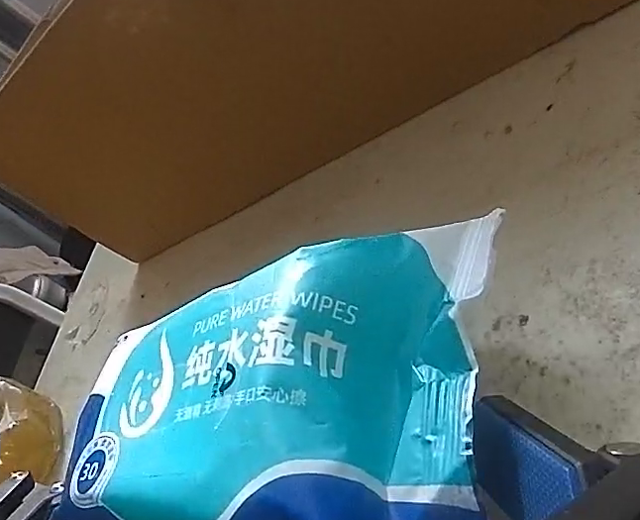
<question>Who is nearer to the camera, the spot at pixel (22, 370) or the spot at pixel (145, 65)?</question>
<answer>The spot at pixel (145, 65).</answer>
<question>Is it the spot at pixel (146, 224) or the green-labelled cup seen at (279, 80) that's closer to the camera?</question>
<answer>I can't tell, because I don't see any green-labelled cup.</answer>
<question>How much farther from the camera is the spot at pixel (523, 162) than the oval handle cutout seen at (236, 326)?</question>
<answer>This photo doesn't show any oval handle cutout.</answer>
